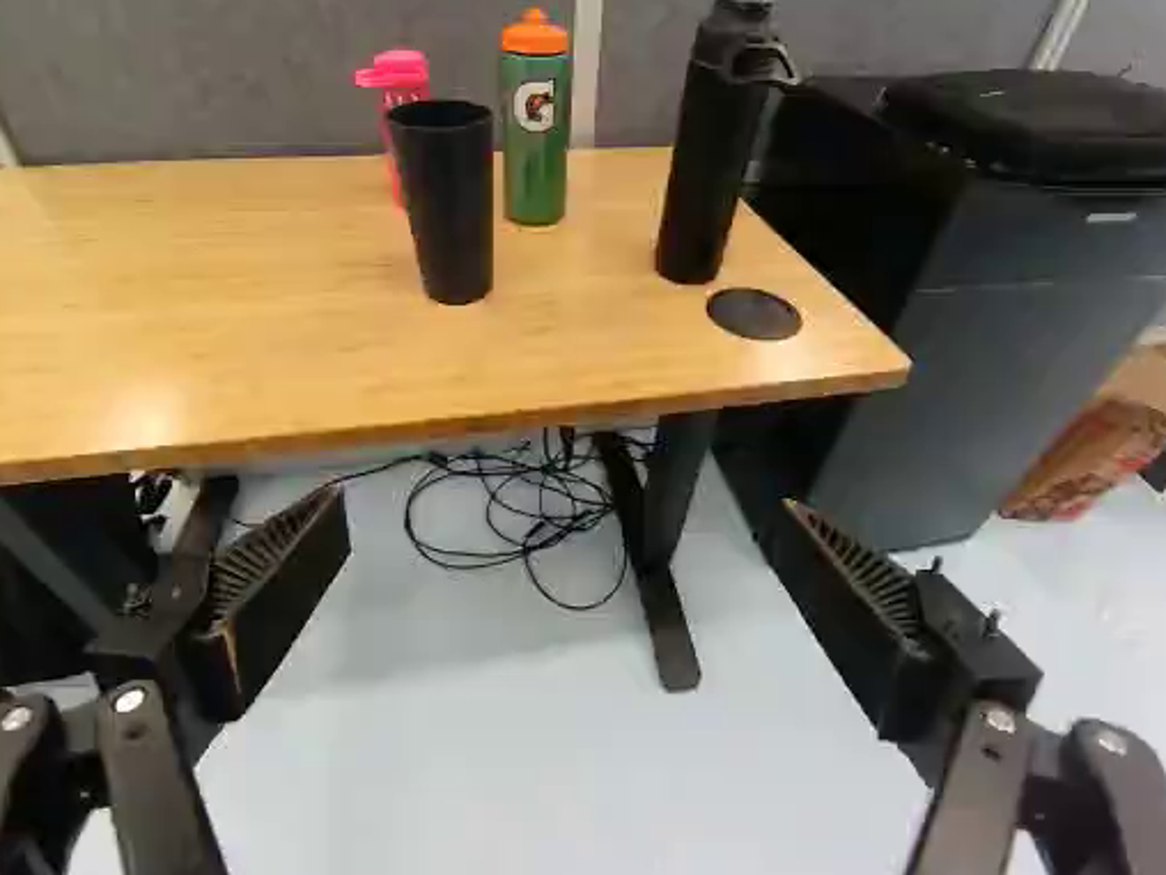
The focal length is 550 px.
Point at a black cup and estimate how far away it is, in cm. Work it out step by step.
Position in the image: (446, 203)
Endpoints: (439, 99), (439, 302)
Span in the image = 302 - 99 = 203 px
Physical span ~ 18.0 cm
Depth = focal length * physical span / span in the image = 550 * 18.0 / 203 = 48.8 cm
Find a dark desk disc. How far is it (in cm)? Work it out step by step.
Position in the image: (751, 313)
Endpoints: (709, 308), (802, 321)
Span in the image = sqrt((802 - 709)**2 + (321 - 308)**2) = 94 px
Physical span ~ 9.2 cm
Depth = focal length * physical span / span in the image = 550 * 9.2 / 94 = 53.8 cm
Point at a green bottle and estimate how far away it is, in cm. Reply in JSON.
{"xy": [533, 159], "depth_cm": 62.7}
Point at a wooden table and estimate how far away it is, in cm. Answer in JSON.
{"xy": [152, 318], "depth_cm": 50.9}
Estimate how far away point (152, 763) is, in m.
0.092
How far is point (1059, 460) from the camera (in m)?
1.109
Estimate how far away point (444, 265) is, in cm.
50.9
